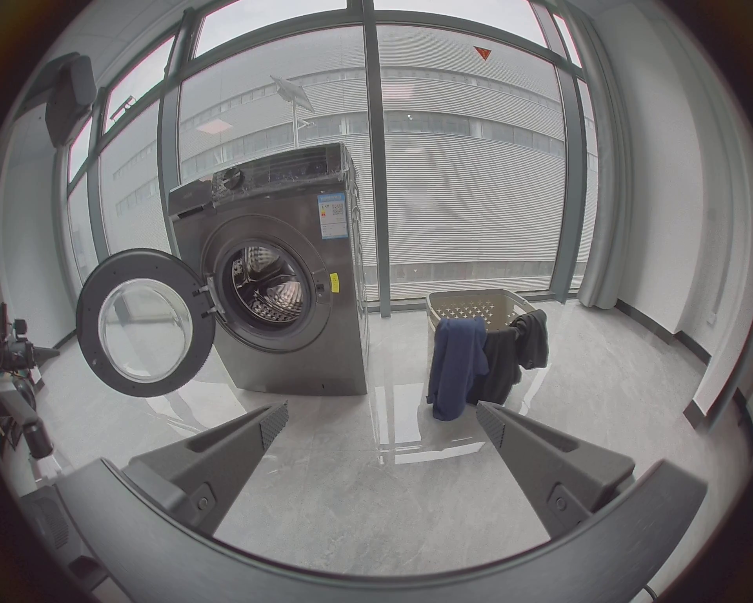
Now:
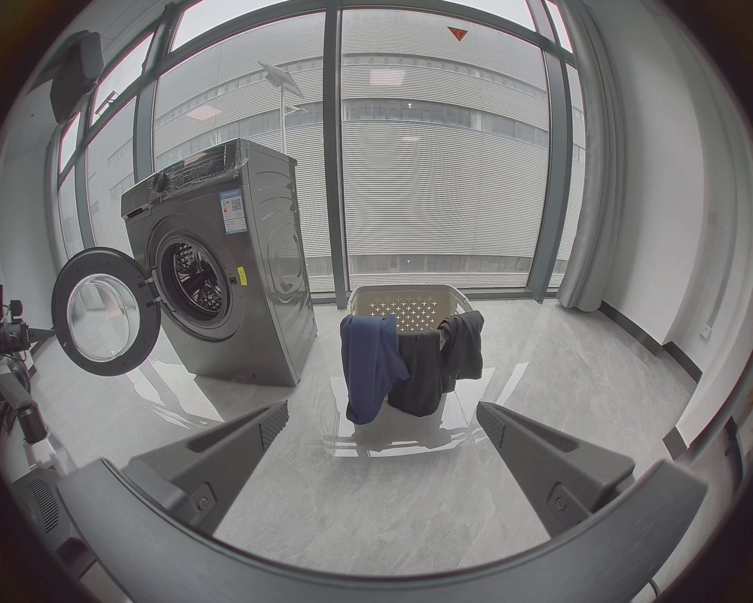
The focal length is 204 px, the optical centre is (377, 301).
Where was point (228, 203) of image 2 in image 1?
[328, 207]
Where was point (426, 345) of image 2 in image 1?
[506, 341]
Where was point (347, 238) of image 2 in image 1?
[388, 248]
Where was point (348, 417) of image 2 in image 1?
[435, 416]
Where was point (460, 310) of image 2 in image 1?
[519, 310]
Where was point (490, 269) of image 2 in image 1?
[517, 274]
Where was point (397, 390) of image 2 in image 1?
[477, 386]
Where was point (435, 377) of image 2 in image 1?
[510, 370]
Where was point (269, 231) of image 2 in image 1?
[355, 238]
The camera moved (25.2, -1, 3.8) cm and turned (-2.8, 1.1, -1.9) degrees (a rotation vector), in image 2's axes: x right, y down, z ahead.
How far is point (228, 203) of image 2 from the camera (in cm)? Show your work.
Match in image 1: (328, 207)
Lens distortion: too large to triangulate
Estimated depth ≈ 41.4 cm
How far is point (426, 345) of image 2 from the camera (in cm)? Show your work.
Match in image 1: (506, 341)
Lens distortion: too large to triangulate
Estimated depth ≈ 53.9 cm
